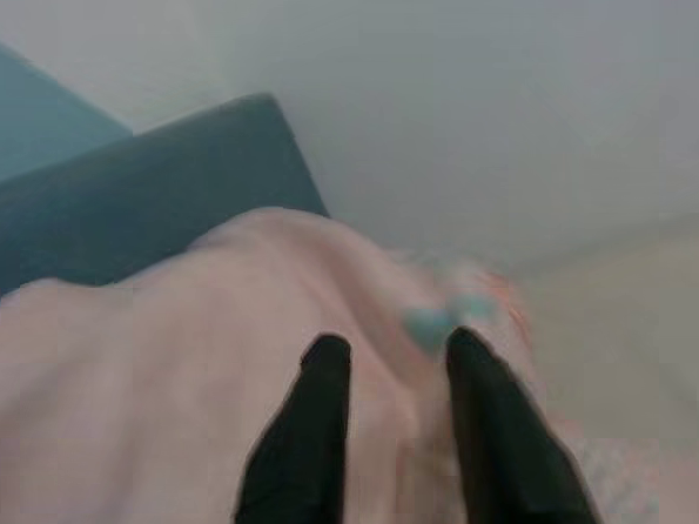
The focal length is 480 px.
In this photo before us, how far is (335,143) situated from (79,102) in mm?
359

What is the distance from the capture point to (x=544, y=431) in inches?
2.83

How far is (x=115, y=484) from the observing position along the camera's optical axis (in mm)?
139

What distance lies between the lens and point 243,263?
0.234m

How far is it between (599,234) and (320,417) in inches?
32.77

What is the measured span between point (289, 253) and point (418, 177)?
1.849ft

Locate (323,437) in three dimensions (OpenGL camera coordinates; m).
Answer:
(-0.004, -0.026, -0.071)

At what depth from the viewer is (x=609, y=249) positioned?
0.798m

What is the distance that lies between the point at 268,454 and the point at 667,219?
890 mm

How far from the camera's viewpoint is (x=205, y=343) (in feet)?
0.613

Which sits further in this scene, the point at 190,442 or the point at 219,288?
the point at 219,288

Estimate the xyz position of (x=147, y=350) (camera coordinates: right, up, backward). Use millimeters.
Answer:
(-72, -32, -172)

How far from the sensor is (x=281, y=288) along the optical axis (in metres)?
0.225

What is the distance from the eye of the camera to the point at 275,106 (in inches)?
29.81

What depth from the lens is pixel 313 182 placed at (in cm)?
76.8

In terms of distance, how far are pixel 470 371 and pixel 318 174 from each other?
0.727 m

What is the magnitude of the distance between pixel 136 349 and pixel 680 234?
877mm

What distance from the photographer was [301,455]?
0.068 metres

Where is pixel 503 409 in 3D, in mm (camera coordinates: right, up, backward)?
(25, -24, -75)
